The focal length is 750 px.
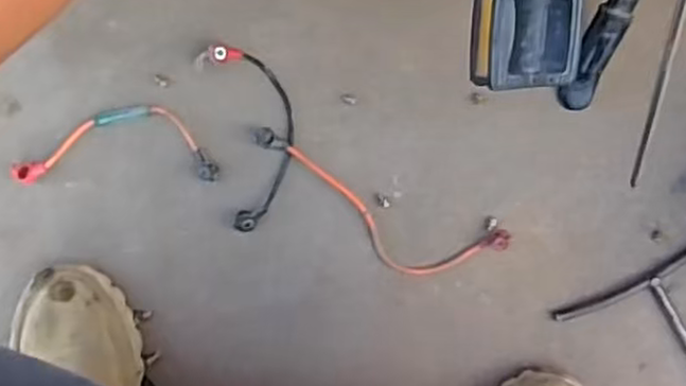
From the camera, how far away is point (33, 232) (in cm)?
67.6

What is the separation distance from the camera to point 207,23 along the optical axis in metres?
0.66

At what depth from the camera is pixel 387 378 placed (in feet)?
2.20

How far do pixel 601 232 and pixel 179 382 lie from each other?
39.7 centimetres

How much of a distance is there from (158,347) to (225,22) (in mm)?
293

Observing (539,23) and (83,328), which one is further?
(83,328)

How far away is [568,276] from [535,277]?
1.14 inches

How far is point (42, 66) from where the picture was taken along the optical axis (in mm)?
664

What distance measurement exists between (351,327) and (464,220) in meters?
0.14

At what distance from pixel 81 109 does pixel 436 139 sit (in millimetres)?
308

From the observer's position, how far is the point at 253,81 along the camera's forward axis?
0.65 m

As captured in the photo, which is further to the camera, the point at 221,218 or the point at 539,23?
the point at 221,218

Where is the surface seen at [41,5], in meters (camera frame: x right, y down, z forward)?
(-0.098, -0.061, 0.255)

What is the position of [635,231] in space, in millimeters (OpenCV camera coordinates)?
(259, 34, 649)

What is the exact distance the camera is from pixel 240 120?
65.5 cm

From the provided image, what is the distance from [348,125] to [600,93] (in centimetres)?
21.9

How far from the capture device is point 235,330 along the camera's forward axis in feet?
2.22

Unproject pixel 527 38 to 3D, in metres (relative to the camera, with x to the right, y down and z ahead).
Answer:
(0.107, -0.089, 0.430)

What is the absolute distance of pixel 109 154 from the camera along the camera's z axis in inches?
26.33

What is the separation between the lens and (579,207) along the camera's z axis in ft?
2.13
